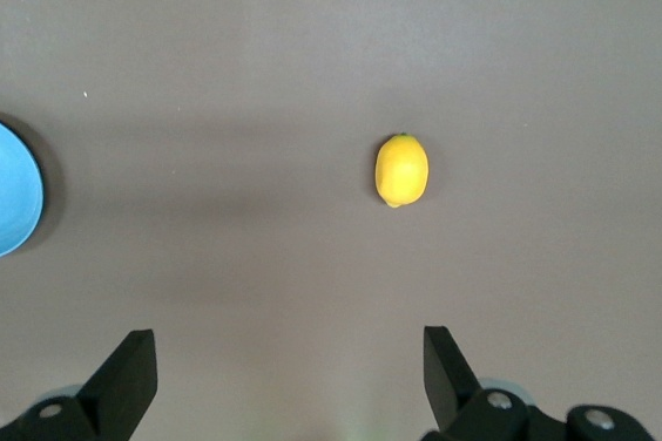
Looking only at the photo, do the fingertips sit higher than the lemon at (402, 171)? No.
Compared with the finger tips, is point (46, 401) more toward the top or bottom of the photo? Point (46, 401) is closer to the bottom edge than the finger tips.
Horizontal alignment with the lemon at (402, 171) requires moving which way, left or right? I'd say right.
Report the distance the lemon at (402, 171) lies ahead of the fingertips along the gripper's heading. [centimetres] 37.4 cm along the approach axis.
